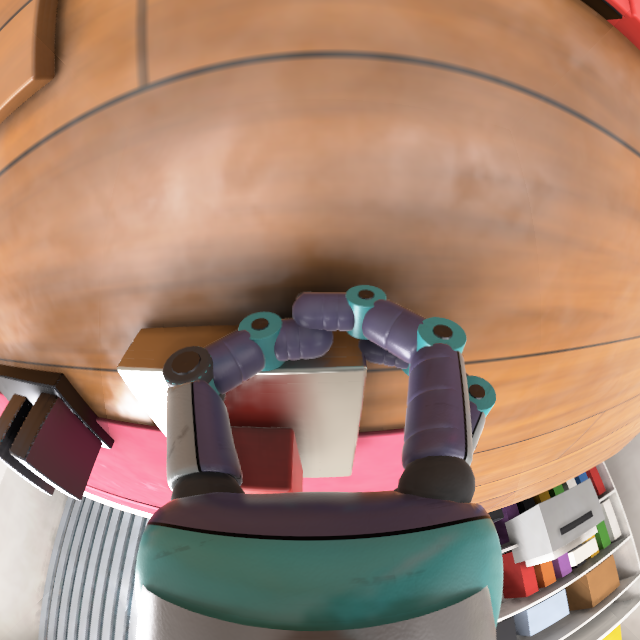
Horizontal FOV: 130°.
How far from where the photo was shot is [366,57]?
6.1 centimetres

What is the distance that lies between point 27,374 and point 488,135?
0.339m

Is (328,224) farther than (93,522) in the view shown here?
No

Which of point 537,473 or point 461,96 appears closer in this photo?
point 461,96

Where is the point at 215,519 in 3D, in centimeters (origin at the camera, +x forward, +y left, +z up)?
(3.6, 1.7, -3.2)

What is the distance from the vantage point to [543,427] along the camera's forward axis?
0.217 metres

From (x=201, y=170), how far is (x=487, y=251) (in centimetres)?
11.7

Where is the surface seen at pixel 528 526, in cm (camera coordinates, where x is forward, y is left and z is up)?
(87.7, -106.8, -105.8)

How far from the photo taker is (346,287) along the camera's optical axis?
114mm

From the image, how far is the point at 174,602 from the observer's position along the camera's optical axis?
22 mm

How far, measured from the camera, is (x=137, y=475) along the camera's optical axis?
257mm

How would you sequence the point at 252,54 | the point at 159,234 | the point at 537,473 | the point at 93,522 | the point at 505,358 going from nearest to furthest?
the point at 252,54
the point at 159,234
the point at 505,358
the point at 537,473
the point at 93,522

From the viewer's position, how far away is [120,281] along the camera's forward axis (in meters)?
0.108

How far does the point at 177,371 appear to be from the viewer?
7.6 cm

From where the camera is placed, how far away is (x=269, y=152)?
81 millimetres

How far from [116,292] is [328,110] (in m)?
0.122

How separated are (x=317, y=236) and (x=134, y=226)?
76 millimetres

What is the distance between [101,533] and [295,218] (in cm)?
280.6

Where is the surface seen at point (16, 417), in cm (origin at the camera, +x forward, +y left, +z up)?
(11.9, 24.2, -7.8)

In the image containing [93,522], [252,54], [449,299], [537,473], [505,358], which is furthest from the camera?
[93,522]

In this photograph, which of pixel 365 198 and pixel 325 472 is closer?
pixel 365 198

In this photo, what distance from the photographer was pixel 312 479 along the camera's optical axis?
0.740ft
